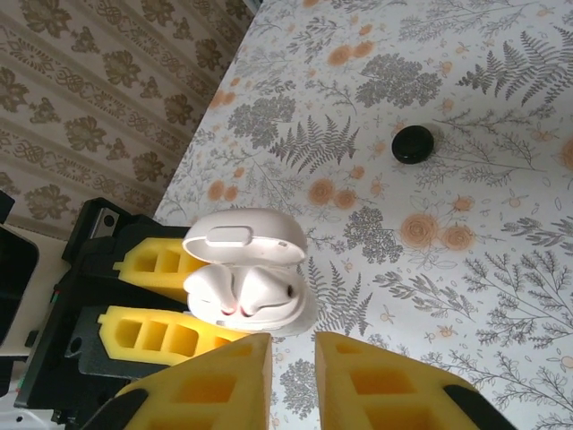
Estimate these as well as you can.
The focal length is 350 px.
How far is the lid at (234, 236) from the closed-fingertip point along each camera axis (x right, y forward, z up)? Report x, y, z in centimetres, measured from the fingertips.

(-1.9, 1.8, 2.9)

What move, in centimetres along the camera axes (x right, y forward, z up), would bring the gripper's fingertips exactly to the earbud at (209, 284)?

(-2.7, 2.2, 1.3)

